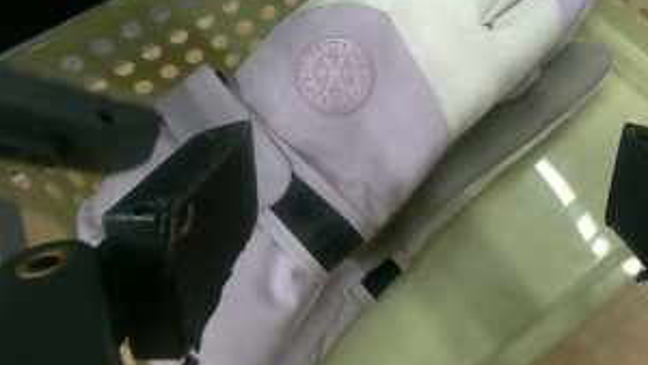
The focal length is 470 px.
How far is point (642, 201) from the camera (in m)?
0.085
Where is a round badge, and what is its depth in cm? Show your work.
Pixel: (333, 63)
Endpoints: (299, 75), (372, 75)
Size in the image = 372 - 299 = 73 px
Actual size ≈ 2.8 cm
Depth = focal length * actual size / size in the image = 470 * 2.8 / 73 = 18.0 cm
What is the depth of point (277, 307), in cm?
14.9
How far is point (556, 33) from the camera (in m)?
0.187
